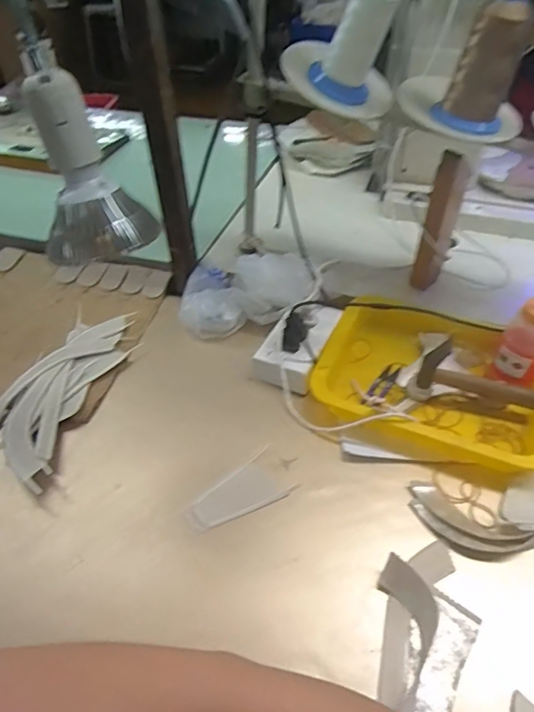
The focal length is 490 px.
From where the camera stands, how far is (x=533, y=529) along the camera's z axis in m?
0.441

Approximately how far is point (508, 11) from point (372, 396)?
37.9cm

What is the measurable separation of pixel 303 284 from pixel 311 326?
0.056 metres

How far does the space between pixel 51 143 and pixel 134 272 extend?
36.6 cm

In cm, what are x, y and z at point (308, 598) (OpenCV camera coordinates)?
(3.6, 21.5, 43.1)

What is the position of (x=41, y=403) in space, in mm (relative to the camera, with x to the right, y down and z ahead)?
(-258, 54, 556)

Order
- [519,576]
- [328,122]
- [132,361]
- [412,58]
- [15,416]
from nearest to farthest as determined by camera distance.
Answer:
[519,576] → [15,416] → [132,361] → [412,58] → [328,122]

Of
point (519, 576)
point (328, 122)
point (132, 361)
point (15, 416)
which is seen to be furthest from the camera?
point (328, 122)

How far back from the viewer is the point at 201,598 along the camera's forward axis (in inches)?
17.19

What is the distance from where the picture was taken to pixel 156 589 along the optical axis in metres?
0.440

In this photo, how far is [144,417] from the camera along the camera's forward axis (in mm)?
558

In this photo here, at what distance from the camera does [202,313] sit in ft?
2.088

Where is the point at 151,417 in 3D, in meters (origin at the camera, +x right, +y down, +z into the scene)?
(-0.132, 0.071, 0.557)

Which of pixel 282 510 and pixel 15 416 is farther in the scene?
pixel 15 416

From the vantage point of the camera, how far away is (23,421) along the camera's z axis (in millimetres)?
534

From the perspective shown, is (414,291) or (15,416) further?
(414,291)

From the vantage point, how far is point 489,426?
0.538 metres

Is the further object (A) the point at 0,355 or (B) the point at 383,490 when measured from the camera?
(A) the point at 0,355

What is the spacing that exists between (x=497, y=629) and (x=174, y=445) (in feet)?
1.136

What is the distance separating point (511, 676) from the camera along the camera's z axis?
15.00 inches

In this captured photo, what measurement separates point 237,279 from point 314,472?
11.86 inches

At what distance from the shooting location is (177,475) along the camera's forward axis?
507mm

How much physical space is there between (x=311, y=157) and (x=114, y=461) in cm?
63.8
